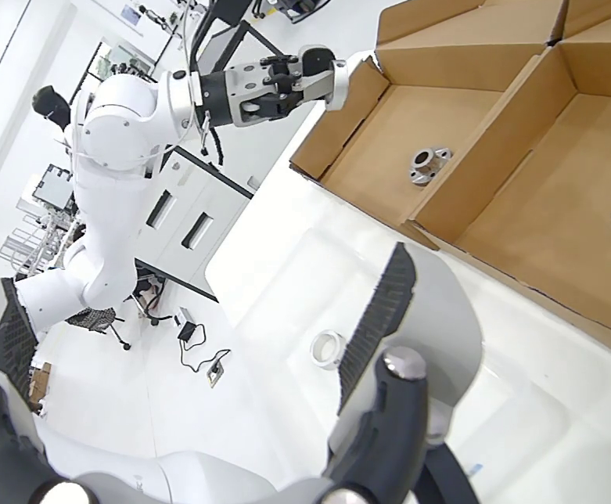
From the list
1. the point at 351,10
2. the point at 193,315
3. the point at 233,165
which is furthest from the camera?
the point at 351,10

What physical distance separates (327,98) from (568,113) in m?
0.25

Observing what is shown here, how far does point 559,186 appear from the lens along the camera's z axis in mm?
410

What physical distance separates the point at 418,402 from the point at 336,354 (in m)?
0.42

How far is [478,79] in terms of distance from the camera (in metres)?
0.53

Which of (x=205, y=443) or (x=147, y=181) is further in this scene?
(x=205, y=443)

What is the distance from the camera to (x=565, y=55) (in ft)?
1.35

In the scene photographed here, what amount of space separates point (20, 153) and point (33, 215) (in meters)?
0.81

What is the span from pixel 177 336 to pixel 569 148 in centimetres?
243.4

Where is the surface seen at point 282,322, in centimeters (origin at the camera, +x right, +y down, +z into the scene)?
(-4.3, 11.6, 60.1)

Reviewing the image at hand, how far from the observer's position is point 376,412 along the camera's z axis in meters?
0.07

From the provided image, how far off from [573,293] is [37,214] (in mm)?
5486

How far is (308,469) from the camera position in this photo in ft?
1.44

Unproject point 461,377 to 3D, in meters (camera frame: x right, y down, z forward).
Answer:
(0.032, 0.027, 0.087)

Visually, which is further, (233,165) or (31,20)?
(31,20)

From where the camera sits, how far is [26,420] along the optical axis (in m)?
0.06

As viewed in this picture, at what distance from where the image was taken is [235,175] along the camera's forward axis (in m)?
1.05

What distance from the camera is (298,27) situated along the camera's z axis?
3.35 metres

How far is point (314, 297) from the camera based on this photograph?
1.894 ft

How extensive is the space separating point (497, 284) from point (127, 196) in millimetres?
414

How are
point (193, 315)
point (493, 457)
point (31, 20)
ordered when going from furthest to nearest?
point (31, 20), point (193, 315), point (493, 457)

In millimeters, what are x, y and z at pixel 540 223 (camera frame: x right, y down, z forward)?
(218, -26, 406)

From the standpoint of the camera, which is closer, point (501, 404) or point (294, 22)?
point (501, 404)
